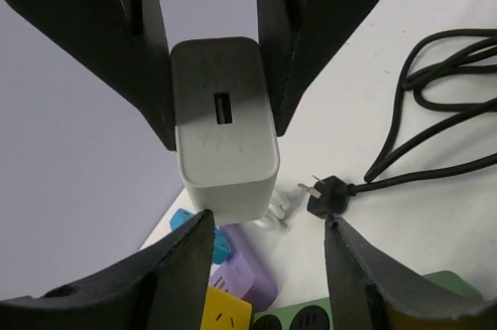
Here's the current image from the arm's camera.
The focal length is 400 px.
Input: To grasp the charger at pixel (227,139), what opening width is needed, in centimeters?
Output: 3.0cm
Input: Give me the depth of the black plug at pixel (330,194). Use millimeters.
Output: 351mm
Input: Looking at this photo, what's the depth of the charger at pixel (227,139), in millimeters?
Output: 121mm
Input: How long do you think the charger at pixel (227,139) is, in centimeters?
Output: 6.7cm
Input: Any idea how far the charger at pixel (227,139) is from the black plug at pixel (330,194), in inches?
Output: 9.4in
